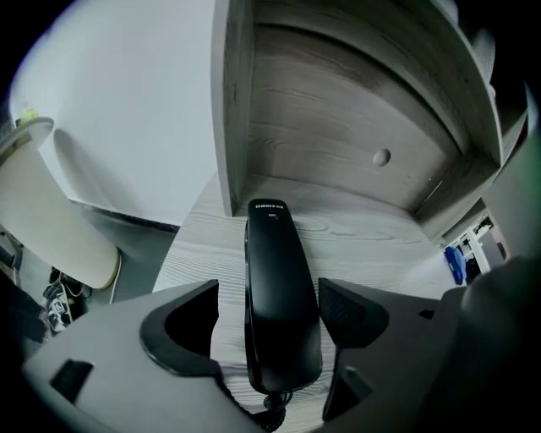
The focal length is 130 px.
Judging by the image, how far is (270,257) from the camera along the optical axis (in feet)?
0.38

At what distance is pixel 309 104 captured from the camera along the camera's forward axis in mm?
172

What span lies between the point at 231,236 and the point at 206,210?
2.73 inches

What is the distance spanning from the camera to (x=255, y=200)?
0.15 metres

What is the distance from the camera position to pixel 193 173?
0.32 metres

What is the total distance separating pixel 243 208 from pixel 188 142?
23.4 centimetres

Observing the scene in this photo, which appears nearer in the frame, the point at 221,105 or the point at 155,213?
the point at 221,105

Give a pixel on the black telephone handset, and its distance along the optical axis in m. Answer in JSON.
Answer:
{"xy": [278, 287], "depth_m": 0.095}

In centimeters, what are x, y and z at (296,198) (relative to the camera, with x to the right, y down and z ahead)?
(5.2, -3.9, 25.3)

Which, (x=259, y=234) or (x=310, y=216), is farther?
(x=310, y=216)

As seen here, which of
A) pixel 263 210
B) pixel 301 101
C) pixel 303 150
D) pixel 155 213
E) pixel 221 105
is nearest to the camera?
pixel 221 105

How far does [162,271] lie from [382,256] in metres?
0.35

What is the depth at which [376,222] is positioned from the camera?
9.73 inches

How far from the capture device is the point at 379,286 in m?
0.15

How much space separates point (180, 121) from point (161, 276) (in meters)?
0.32

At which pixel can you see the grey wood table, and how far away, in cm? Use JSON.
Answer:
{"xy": [372, 246], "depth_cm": 20.0}

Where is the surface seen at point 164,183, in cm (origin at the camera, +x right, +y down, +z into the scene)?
(-36.9, -11.7, 36.2)

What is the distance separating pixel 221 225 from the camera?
0.607 ft

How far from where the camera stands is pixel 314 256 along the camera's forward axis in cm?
17.3
